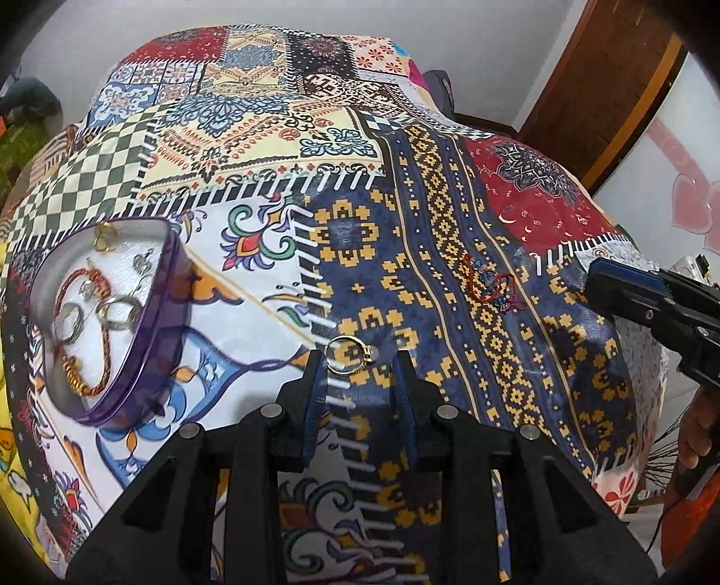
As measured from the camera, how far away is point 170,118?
0.147m

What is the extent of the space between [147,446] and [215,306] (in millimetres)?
78

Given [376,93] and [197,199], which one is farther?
[376,93]

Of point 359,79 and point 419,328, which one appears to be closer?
point 419,328

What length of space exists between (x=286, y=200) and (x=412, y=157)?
10.2 cm

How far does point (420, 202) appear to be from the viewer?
0.183 m

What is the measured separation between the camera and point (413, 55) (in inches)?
42.62

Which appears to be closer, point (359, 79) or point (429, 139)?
point (429, 139)

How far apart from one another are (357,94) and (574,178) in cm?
39.1

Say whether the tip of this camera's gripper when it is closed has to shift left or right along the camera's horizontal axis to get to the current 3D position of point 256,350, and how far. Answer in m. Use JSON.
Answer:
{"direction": "left", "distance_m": 0.048}

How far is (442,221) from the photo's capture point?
0.190 meters

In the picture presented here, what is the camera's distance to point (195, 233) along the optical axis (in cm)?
13.9

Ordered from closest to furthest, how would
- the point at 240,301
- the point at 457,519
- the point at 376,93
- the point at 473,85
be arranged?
the point at 457,519 < the point at 240,301 < the point at 376,93 < the point at 473,85

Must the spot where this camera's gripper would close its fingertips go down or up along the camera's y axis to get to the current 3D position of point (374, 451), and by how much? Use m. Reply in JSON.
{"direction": "down", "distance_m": 0.036}

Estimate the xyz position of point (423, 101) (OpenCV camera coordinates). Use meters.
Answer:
(0.131, -0.398, 0.473)

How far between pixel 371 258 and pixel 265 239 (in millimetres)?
64

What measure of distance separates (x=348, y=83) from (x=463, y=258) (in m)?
0.468

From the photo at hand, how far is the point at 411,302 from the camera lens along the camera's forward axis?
150 millimetres

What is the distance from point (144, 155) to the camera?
0.457 ft

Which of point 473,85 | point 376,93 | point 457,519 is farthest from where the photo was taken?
point 473,85

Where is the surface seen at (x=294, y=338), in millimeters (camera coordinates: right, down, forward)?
(-31, 23, 126)

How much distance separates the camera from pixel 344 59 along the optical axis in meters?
0.445

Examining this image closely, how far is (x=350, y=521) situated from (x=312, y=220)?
0.522 ft

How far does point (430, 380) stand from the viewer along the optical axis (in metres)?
0.129

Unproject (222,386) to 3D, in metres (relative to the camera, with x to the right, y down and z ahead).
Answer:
(-0.061, 0.043, 0.106)

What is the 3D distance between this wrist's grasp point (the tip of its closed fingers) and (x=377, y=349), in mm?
10

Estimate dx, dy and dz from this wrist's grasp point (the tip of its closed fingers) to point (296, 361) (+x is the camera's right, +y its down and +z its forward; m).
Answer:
(-0.029, -0.002, -0.009)
